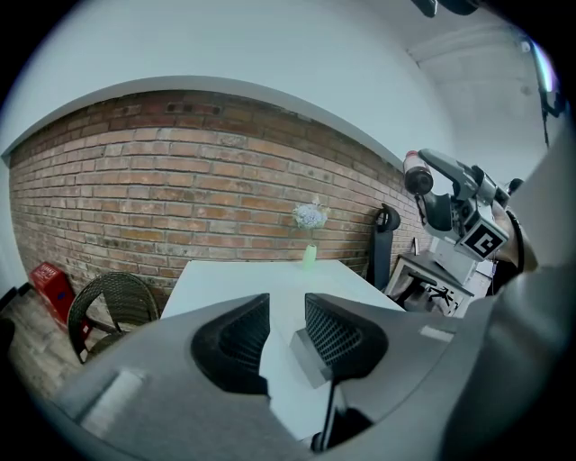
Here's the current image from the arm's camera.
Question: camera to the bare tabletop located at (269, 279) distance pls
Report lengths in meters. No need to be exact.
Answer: 0.53 m.

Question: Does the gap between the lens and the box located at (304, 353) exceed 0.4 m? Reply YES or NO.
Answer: NO.

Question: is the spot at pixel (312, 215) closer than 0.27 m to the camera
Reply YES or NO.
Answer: NO.

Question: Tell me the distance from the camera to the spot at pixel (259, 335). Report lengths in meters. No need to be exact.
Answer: 0.10 m.

